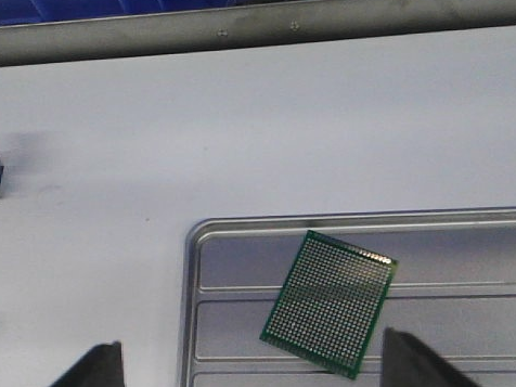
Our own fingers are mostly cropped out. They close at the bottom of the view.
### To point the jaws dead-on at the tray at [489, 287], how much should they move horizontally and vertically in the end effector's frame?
Right by 14.4 cm, then down by 7.0 cm.

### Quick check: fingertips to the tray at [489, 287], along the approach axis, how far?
Approximately 18.3 cm.

